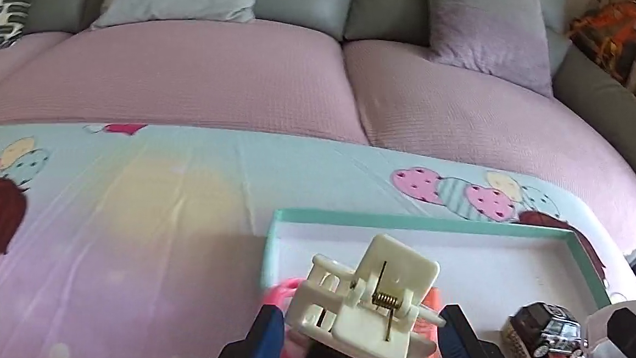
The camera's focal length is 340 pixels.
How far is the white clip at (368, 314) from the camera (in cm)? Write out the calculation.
Actual span ~ 3.6 cm
Edge pixels: (348, 356), (402, 244)
Span in pixels = sqrt((402 - 348)**2 + (356 - 244)**2) = 124 px
Distance = focal length * actual span / span in pixels = 340 * 3.6 / 124 = 9.9 cm
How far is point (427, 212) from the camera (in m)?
0.310
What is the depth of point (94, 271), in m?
0.185
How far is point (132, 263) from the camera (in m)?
0.200
